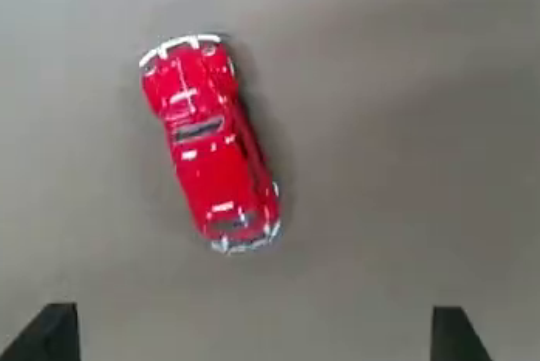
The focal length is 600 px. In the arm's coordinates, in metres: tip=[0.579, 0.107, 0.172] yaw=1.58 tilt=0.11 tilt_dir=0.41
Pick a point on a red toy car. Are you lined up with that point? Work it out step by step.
Red toy car: at (186, 73)
Where the gripper would land: (266, 142)
Offset right in the image ≈ -0.038 m
Offset up in the image ≈ 0.040 m
Image right, in the arm's axes = (cos(yaw), sin(yaw)) = (cos(1.58), sin(1.58)) = (-0.009, 1.000)
Image up, in the arm's axes = (-sin(yaw), cos(yaw)) = (-1.000, -0.009)
Move = offset right × image right + offset up × image up = -0.038 × (-0.009, 1.000) + 0.040 × (-1.000, -0.009) = (-0.040, -0.038) m
Target = tip + move = (0.579, 0.107) + (-0.040, -0.038) = (0.539, 0.069) m
Distance to move = √((-0.040)² + (-0.038)²) = 0.055 m
Lined up (within 0.02 m)? 0.055 ≥ 0.02, so no
